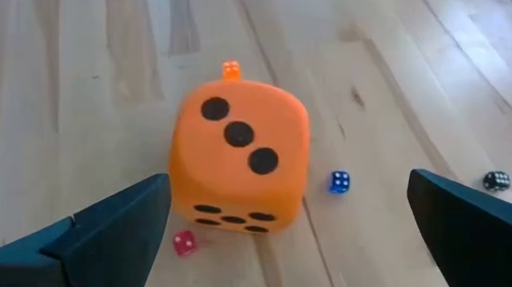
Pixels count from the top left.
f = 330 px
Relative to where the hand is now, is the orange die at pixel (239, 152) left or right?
I'd say left.

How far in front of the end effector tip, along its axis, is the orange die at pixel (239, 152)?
The orange die at pixel (239, 152) is 0.075 metres ahead.

